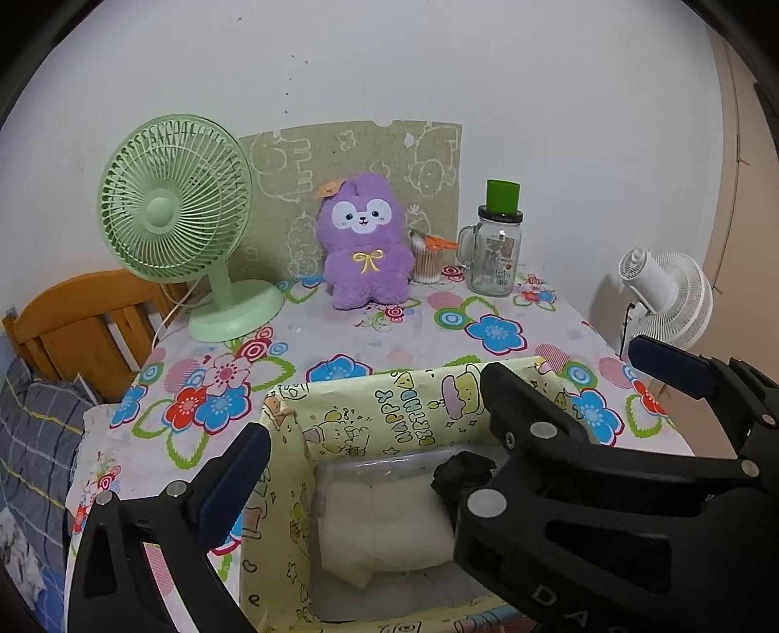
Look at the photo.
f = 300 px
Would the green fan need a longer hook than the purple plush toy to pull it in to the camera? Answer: no
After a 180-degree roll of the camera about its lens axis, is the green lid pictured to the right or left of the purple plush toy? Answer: left
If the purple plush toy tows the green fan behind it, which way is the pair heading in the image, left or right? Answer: right
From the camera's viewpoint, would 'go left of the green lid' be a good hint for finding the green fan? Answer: yes
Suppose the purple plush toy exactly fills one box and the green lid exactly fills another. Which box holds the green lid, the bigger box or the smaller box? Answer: the smaller box
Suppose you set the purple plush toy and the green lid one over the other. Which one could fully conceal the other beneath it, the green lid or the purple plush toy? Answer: the purple plush toy
